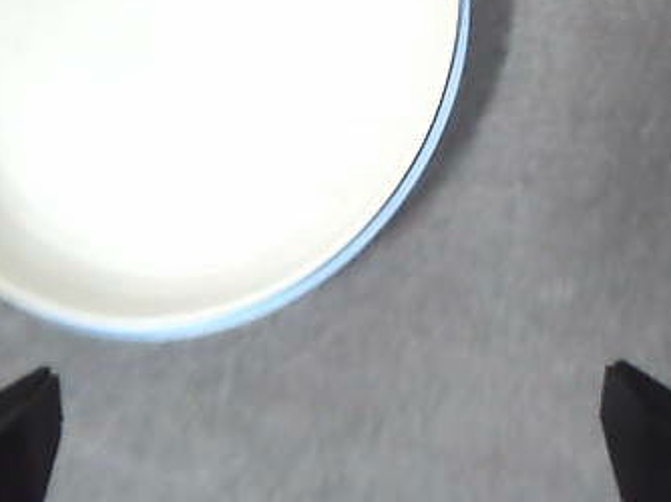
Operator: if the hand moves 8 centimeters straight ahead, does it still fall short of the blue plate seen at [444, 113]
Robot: Yes.
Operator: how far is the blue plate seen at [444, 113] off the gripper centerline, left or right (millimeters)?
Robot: right 33
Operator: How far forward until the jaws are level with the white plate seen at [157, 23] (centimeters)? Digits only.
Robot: 21.4
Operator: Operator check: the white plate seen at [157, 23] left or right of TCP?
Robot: left
